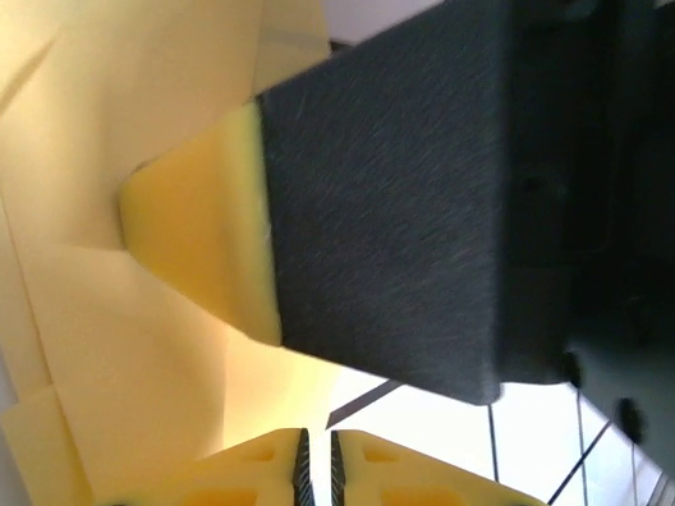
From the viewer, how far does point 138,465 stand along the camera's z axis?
3.74 inches

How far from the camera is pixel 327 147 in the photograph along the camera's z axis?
53 millimetres

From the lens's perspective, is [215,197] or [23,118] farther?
[23,118]

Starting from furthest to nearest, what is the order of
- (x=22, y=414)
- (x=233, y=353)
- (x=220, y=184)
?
(x=233, y=353), (x=22, y=414), (x=220, y=184)

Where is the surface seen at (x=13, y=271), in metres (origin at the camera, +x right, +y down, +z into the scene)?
(-0.054, 0.003, 0.081)

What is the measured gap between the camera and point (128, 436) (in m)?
0.094

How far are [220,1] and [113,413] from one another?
90mm

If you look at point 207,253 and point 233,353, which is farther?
point 233,353

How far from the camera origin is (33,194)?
0.083 m

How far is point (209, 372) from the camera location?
10.8 centimetres

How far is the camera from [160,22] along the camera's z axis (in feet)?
0.335

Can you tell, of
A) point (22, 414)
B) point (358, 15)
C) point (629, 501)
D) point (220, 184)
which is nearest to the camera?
point (220, 184)

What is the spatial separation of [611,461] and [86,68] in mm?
362

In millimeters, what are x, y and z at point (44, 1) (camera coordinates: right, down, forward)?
(-51, -44, 86)

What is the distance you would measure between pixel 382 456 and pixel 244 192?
0.159ft

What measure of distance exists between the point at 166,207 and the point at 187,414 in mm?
51

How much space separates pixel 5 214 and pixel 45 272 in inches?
0.45

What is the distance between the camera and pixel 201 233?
0.067m

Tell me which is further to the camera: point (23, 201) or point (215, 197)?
point (23, 201)

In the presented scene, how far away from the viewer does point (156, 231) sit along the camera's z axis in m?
0.079

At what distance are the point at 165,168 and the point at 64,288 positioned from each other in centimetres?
3.3

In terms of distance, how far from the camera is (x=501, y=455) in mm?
209

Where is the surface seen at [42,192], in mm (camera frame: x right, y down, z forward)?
(-51, -10, 84)
